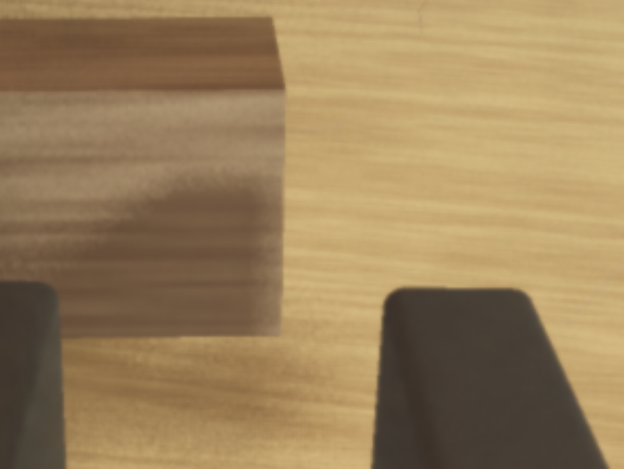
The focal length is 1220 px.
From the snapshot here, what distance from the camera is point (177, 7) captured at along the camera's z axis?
0.145 metres

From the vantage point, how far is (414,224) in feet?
0.527

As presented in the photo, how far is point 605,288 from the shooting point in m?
0.167

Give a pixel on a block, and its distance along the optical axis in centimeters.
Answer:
[126, 171], 12.5 centimeters

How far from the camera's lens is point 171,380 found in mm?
168

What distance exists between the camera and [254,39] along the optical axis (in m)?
0.138

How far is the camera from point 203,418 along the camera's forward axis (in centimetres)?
17.1
